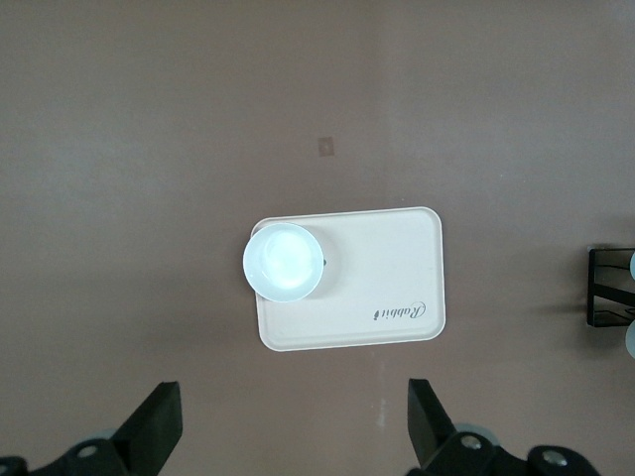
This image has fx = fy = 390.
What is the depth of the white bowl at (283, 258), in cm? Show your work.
Real size ≈ 12.0 cm
Edges: (243, 262), (323, 262)
Apparent size = 323 - 243 = 80 px
Distance = focal length * real size / apparent size = 390 * 12.0 / 80 = 58.5 cm
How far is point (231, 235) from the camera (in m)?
0.618
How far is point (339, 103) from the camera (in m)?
0.601
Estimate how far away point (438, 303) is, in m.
0.631
